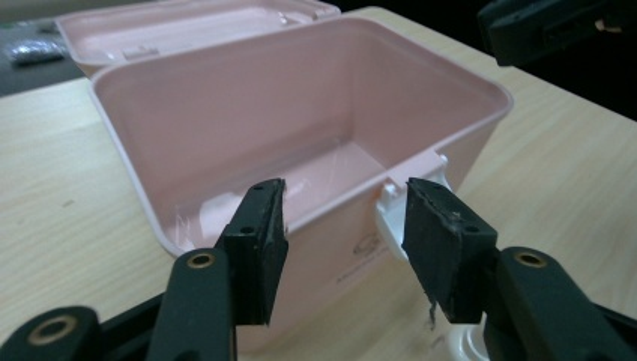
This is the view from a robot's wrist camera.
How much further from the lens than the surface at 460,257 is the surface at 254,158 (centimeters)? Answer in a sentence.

The range offset of the surface at 254,158 beyond the surface at 460,257 is 24.0 cm.

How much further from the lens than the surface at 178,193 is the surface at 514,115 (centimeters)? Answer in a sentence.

The range offset of the surface at 514,115 beyond the surface at 178,193 is 14.4 cm.

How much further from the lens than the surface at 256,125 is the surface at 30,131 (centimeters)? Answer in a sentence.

The range offset of the surface at 30,131 beyond the surface at 256,125 is 4.5 cm.

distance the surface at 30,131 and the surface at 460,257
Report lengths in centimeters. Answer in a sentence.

The straight-line distance between the surface at 30,131 and the surface at 460,257 is 42.3 cm.

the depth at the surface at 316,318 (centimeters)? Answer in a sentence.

The surface at 316,318 has a depth from the camera of 22.6 cm.

